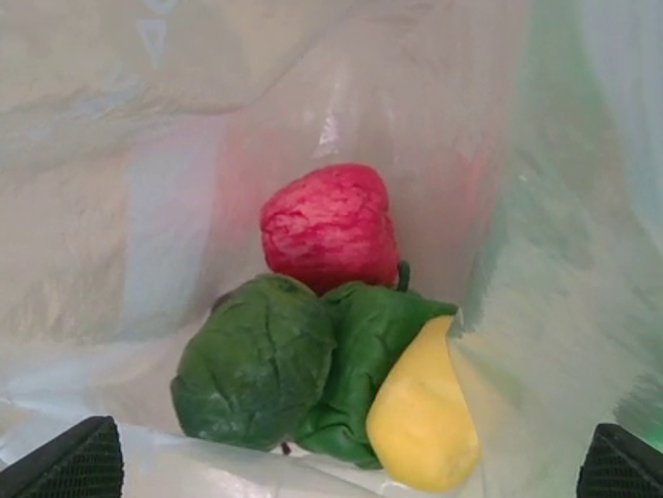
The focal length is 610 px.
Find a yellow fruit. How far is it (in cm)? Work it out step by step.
Position in the image: (421, 429)
Endpoints: (404, 351), (434, 490)
Size in pixels = sqrt((434 - 404)**2 + (490 - 351)**2) = 142 px
Real size ~ 5.4 cm
Depth = focal length * real size / size in pixels = 610 * 5.4 / 142 = 23.2 cm
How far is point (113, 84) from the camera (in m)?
0.366
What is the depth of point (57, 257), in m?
0.353
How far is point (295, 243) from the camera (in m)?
0.291
